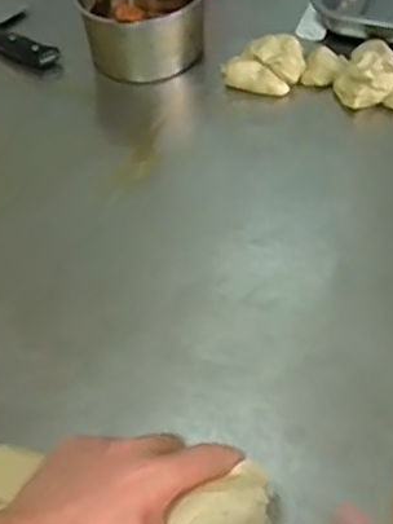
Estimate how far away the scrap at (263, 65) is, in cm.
90.0
